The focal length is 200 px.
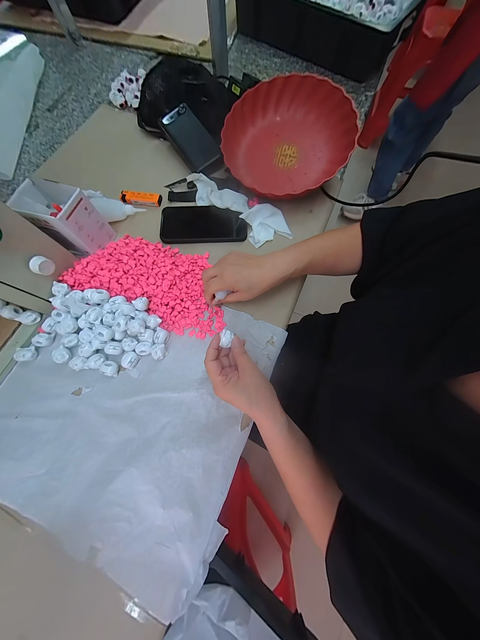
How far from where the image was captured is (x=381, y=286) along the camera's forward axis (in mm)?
398

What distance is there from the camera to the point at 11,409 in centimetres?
30.7

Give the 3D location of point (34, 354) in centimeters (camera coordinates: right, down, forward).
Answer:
(-32.6, 5.5, 32.3)

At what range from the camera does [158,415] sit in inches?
11.65

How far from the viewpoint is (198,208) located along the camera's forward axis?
0.403 m

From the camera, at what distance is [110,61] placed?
567mm

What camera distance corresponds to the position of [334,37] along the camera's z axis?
1.677 feet

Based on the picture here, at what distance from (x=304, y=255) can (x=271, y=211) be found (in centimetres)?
13.8

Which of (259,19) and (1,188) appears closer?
(1,188)

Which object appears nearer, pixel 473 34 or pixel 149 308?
pixel 149 308

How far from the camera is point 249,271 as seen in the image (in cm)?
29.1

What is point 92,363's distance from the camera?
0.309 m

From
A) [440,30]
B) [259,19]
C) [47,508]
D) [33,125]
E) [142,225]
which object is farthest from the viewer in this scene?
[440,30]

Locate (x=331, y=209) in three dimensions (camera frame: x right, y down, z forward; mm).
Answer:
(186, -225, 416)

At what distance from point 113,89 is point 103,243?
1.471ft

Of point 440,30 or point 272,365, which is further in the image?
point 440,30

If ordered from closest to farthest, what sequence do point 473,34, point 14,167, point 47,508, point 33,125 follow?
point 47,508 → point 14,167 → point 33,125 → point 473,34

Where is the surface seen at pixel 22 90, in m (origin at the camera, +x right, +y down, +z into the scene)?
(-0.562, -0.593, 0.526)

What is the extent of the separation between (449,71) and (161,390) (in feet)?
4.700

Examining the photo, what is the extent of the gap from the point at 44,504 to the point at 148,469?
15.1cm

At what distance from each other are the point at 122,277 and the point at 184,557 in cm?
38.3

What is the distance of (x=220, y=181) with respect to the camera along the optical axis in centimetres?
40.9

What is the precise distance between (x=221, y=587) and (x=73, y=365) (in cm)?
49.6
